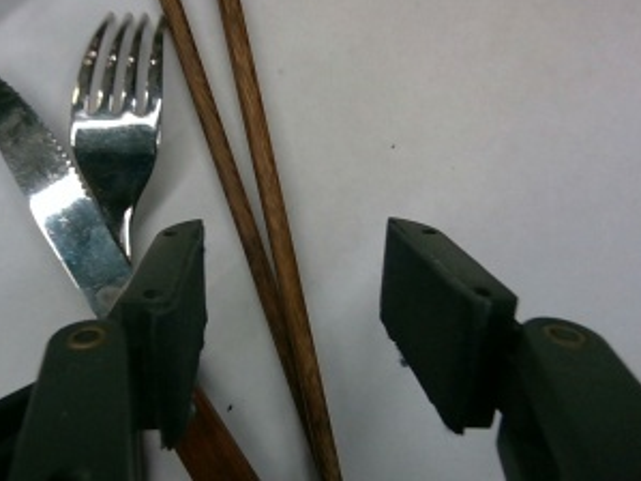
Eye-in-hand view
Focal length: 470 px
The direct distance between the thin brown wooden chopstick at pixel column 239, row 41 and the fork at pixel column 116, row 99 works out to 4.2 centimeters.
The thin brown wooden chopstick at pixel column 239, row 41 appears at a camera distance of 14.4 centimeters.
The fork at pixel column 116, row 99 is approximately 2.4 centimeters in width.
